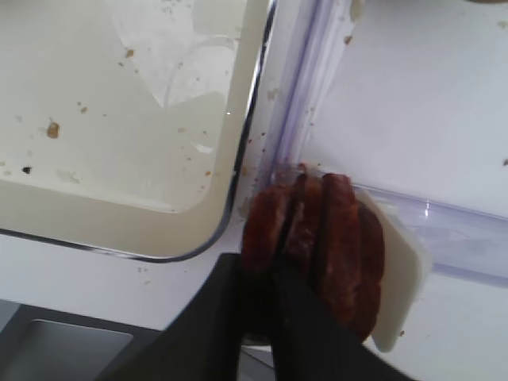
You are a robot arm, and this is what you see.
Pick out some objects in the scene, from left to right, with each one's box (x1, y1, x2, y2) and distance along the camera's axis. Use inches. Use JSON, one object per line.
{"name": "clear plastic tray", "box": [260, 0, 508, 286], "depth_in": 6.3}
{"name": "white plastic spatula", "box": [356, 190, 432, 352], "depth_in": 4.6}

